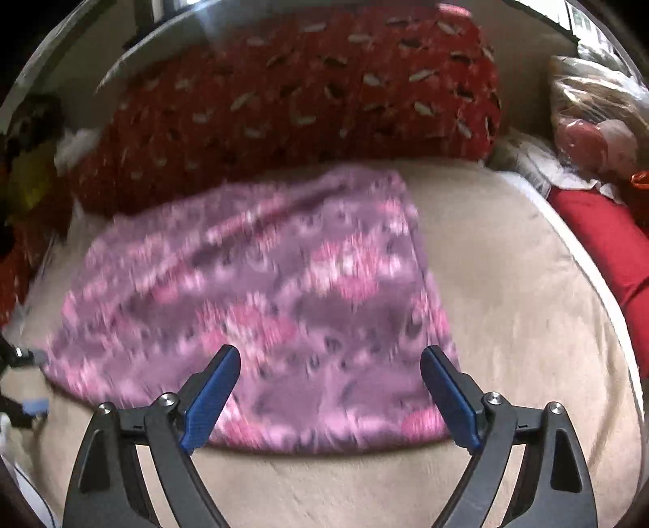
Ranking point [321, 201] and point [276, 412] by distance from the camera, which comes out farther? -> Point [321, 201].
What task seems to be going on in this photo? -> The gripper seems to be folding or handling a piece of floral purple cloth on a flat beige surface.
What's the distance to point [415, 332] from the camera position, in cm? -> 15.2 centimeters.
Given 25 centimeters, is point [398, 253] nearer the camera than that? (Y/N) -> Y.
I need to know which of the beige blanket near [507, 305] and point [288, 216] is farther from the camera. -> Point [288, 216].
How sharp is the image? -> The image is somewhat soft and smeared, with fine details in the fabrics blurred.
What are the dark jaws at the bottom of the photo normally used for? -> They are normally used for gripping and picking up objects.
